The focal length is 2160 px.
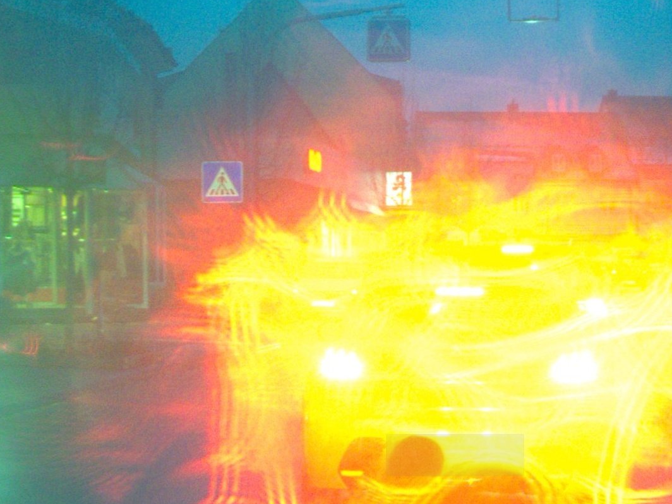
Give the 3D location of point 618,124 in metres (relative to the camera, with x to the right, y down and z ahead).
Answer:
(4.24, -1.92, 32.52)

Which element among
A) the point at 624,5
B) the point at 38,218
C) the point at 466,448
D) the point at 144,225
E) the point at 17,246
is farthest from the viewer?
the point at 38,218

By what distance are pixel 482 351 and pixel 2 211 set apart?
118ft

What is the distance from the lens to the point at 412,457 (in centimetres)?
1108

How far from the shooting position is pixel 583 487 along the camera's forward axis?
36.5ft

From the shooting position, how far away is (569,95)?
32.6m

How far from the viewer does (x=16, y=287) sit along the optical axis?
148 feet

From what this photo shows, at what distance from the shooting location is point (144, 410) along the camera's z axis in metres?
39.5

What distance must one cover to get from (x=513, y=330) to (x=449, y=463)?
2.55 feet

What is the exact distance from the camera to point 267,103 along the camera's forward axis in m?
39.7

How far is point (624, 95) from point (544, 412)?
861 inches

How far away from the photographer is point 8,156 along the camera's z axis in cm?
4612

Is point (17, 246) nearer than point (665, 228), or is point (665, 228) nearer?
point (665, 228)

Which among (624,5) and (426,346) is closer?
(426,346)

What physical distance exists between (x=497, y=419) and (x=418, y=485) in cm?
53

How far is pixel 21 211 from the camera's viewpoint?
45.4 m

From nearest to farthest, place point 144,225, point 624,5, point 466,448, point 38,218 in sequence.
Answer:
point 466,448
point 624,5
point 144,225
point 38,218

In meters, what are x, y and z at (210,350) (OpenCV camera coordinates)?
(-2.30, 1.79, 39.76)

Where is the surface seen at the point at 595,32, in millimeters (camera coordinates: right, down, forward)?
(3918, -3281, 32569)

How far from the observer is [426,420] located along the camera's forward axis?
11.1 m

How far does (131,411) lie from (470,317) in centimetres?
2864

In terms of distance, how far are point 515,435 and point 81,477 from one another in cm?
478

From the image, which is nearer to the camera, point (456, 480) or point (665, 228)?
point (456, 480)
